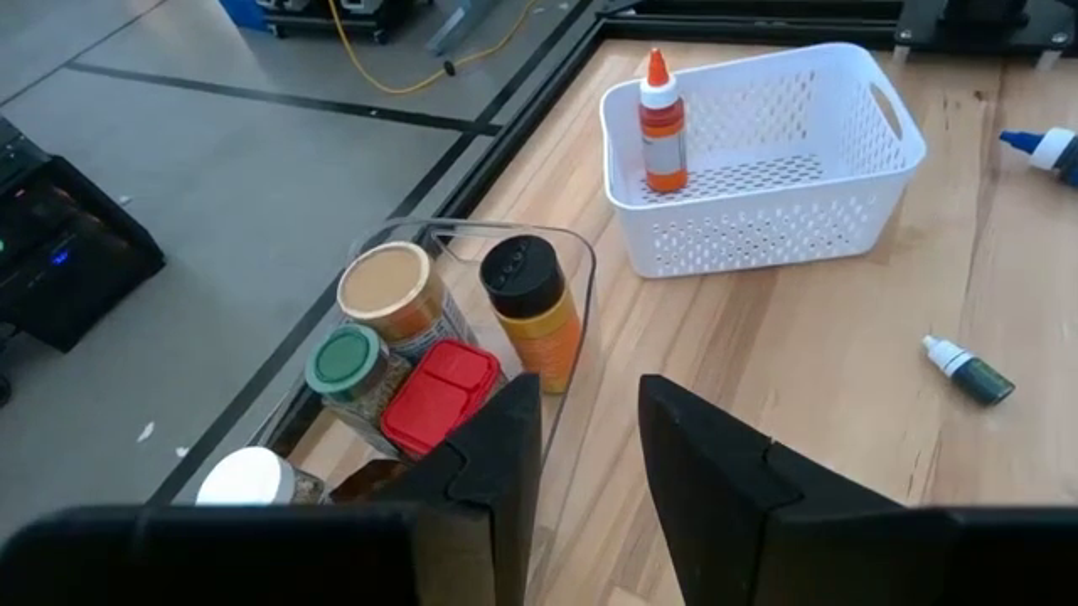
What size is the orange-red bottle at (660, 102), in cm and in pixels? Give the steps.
Actual span ≈ 10.9 cm
Edges: (659, 51), (664, 190)
Span in pixels = √((664 − 659)² + (190 − 51)²) = 139 px
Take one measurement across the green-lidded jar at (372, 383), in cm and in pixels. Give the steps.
Actual span ≈ 4.5 cm
Edges: (340, 418), (398, 357)
Span in pixels = √((398 − 340)² + (418 − 357)²) = 84 px
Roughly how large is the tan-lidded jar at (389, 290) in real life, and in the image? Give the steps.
Actual span ≈ 7.1 cm
Edges: (367, 251), (424, 351)
Span in pixels = √((424 − 367)² + (351 − 251)²) = 115 px
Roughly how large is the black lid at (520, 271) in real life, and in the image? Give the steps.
Actual span ≈ 4.8 cm
Edges: (506, 239), (540, 313)
Span in pixels = √((540 − 506)² + (313 − 239)²) = 81 px
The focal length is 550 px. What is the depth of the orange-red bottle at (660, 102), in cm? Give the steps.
Distance = focal length × actual span / span in pixels = 550 × 10.9 / 139 = 43.1 cm
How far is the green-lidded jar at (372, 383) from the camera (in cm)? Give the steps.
Distance = focal length × actual span / span in pixels = 550 × 4.5 / 84 = 29.5 cm
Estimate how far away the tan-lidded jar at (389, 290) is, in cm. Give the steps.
Distance = focal length × actual span / span in pixels = 550 × 7.1 / 115 = 34.0 cm
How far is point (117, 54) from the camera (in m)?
3.45
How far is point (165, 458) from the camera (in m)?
1.49
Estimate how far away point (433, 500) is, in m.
0.06
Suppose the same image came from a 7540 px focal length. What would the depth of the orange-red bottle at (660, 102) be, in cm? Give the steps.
Distance = focal length × actual span / span in pixels = 7540 × 10.9 / 139 = 591.3 cm
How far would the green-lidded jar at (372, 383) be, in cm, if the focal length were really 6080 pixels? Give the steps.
Distance = focal length × actual span / span in pixels = 6080 × 4.5 / 84 = 325.7 cm
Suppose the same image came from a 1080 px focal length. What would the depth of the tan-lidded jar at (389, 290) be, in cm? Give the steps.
Distance = focal length × actual span / span in pixels = 1080 × 7.1 / 115 = 66.7 cm
